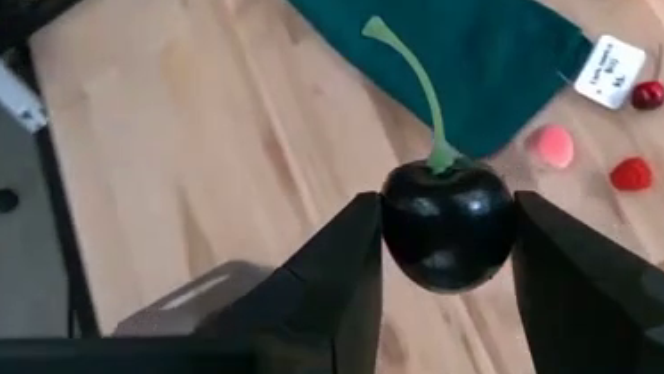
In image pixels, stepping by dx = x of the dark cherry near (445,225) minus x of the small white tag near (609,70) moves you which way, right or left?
Left
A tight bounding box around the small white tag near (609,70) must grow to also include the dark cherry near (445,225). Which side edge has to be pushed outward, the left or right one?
Left
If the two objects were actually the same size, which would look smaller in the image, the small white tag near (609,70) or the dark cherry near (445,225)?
The small white tag
